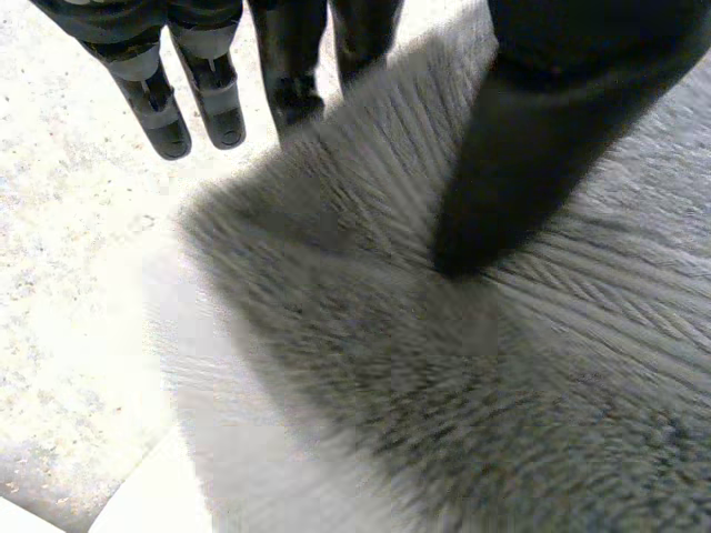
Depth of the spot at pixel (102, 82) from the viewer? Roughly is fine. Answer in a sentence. In this image, the depth of the spot at pixel (102, 82) is roughly 45 cm.
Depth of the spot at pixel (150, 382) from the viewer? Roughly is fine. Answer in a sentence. In this image, the depth of the spot at pixel (150, 382) is roughly 47 cm.
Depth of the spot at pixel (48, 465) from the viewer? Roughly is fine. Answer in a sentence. In this image, the depth of the spot at pixel (48, 465) is roughly 44 cm.
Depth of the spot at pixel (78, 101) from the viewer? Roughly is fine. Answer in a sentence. In this image, the depth of the spot at pixel (78, 101) is roughly 44 cm.
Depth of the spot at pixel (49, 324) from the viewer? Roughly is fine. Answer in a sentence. In this image, the depth of the spot at pixel (49, 324) is roughly 44 cm.
